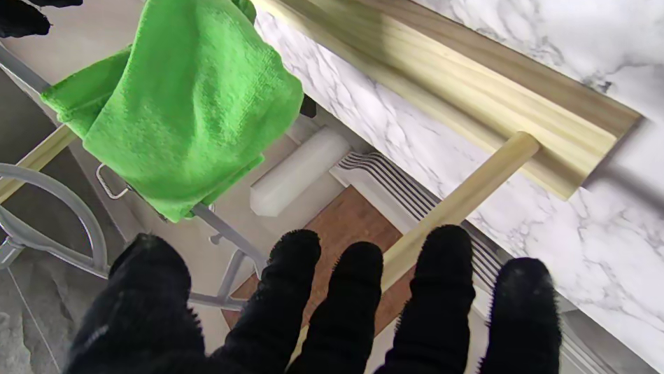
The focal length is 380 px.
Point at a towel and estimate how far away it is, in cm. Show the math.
Pixel: (177, 108)
Edge pixels: (111, 167), (253, 27)
Size in the image = sqrt((253 - 111)^2 + (167 - 27)^2) = 199 px
Real size ≈ 14.2 cm
Distance = focal length * real size / size in the image = 380 * 14.2 / 199 = 27.1 cm
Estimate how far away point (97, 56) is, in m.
0.701
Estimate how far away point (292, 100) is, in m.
0.252
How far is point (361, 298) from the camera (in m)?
0.129
